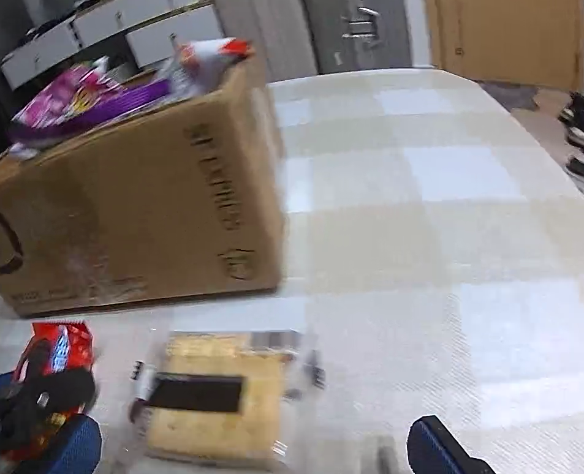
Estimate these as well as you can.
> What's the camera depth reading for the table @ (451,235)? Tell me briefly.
Maybe 21.8 cm.
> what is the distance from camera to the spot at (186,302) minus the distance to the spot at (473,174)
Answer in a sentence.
I'd say -5.5 cm.
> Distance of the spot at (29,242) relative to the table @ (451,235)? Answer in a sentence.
The distance is about 25.0 cm.
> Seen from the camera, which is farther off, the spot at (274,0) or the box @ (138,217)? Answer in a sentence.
It would be the spot at (274,0).
